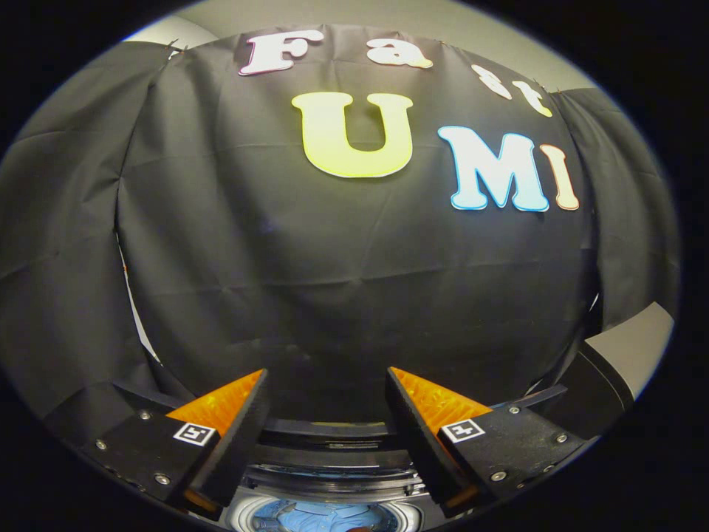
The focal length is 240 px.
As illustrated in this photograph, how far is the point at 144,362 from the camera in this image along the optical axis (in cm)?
37.5

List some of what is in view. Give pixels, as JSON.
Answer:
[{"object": "washing machine", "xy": [334, 473]}]

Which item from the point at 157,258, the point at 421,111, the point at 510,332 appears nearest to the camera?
the point at 157,258

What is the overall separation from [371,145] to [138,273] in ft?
2.242

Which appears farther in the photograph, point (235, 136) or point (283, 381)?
point (283, 381)

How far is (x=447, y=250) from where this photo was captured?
24.66 inches

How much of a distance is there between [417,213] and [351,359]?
488 millimetres

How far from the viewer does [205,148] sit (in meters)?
0.444

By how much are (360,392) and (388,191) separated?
67.8cm

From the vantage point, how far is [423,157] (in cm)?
58.4

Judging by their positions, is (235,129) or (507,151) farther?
(507,151)

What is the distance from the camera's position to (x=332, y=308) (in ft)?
1.952

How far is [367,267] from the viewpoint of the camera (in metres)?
0.597

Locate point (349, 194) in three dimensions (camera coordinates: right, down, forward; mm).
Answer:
(-9, -199, 565)

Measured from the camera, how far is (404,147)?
22.32 inches

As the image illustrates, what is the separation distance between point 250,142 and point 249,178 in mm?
115

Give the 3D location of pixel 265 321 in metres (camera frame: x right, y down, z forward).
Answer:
(-0.221, 0.157, 0.560)

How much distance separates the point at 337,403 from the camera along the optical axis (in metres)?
0.655
